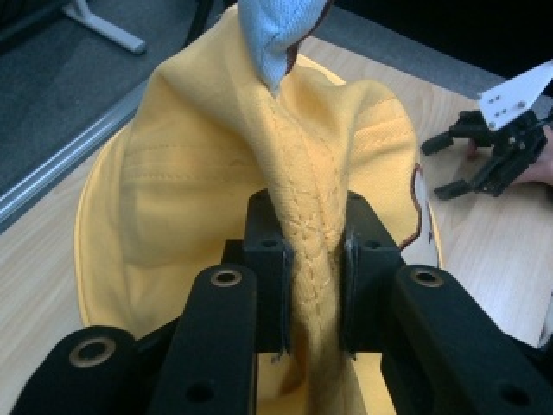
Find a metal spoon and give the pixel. There isn't a metal spoon in this view.
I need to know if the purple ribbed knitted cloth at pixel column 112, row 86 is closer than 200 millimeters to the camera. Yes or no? I don't see the purple ribbed knitted cloth anywhere in the frame.
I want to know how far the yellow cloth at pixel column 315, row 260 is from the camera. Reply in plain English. The range from the camera to the yellow cloth at pixel column 315, row 260 is 86 millimeters.
